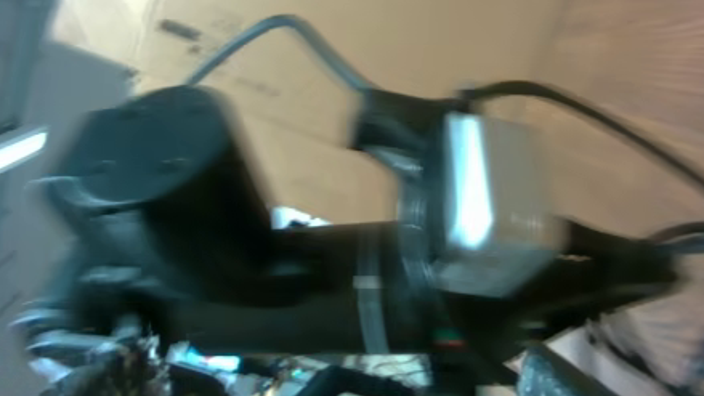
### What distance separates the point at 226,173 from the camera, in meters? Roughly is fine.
around 0.17 meters

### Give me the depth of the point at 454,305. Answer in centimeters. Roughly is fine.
around 19 centimeters

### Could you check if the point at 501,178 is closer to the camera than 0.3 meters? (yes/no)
yes

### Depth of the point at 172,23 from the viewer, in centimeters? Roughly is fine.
around 91 centimeters

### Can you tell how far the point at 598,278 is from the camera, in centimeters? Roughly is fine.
around 20 centimeters

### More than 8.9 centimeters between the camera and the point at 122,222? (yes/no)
yes

